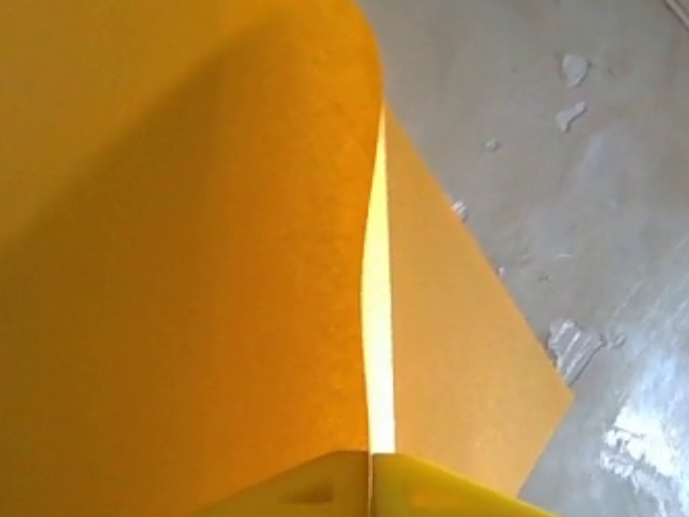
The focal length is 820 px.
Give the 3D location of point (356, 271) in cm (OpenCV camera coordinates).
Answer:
(0.2, 0.2, 12.3)

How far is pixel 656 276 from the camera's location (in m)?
0.183

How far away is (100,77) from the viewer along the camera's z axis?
4.10 inches

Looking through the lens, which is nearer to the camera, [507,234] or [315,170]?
[315,170]

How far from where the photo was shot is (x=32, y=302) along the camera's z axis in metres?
0.099

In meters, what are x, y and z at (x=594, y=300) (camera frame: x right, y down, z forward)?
(0.052, 0.009, 0.169)

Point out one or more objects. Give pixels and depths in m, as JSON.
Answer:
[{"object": "sheet", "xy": [25, 214], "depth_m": 0.099}]

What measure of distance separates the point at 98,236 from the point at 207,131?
0.069 feet

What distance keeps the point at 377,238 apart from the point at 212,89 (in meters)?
0.036

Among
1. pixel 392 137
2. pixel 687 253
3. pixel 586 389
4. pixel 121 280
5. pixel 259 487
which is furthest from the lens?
pixel 687 253

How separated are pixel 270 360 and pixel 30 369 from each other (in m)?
0.032

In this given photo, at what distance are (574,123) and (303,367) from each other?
8.2 cm

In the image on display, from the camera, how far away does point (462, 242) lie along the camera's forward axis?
145 millimetres

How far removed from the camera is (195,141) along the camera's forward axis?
11.2 centimetres

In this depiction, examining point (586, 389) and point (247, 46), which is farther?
point (586, 389)

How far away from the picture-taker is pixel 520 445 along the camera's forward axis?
0.505 feet

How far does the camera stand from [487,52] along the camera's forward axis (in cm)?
14.9

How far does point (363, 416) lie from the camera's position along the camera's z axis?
123 mm
